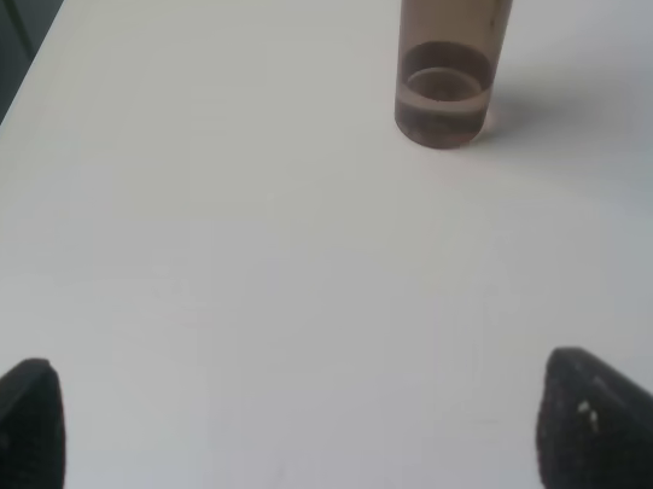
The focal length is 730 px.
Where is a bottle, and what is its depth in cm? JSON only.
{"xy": [454, 30], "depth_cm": 42.8}
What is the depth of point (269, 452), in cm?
37.4
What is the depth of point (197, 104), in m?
0.544
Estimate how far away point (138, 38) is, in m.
0.597
